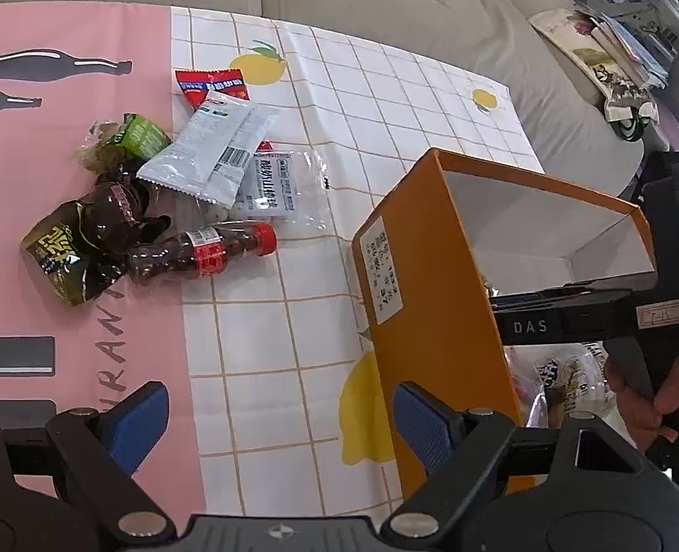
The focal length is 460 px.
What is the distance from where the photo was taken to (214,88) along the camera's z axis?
1.218 feet

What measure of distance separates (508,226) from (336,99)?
0.21 meters

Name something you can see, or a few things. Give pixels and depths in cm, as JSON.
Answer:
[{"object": "green packet", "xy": [139, 135], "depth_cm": 28.0}, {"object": "small cola-shaped bottle", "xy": [203, 254], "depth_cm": 27.7}, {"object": "red packet", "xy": [209, 86], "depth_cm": 36.9}, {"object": "white sachet", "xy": [209, 148], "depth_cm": 29.7}, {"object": "dark foil pouch", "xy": [74, 254], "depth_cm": 24.2}]

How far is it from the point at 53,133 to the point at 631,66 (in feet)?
3.92

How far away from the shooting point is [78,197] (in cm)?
28.4

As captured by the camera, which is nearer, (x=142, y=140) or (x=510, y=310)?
(x=510, y=310)

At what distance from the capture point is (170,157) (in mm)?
280

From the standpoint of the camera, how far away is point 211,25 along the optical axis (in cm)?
43.6

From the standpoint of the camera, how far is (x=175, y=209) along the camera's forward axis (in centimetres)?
31.3

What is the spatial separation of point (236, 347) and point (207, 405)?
0.141 feet

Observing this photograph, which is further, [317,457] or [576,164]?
[576,164]

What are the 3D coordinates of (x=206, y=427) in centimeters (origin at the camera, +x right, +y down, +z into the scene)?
(-7.8, 9.1, 25.7)

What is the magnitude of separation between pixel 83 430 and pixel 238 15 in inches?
20.21

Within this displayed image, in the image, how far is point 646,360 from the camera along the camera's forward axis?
204 mm

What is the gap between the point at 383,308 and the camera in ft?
1.06

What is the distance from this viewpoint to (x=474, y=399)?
0.24 m

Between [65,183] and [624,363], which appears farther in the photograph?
[65,183]

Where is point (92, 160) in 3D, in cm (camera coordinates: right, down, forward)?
(-16.6, -8.0, 27.5)
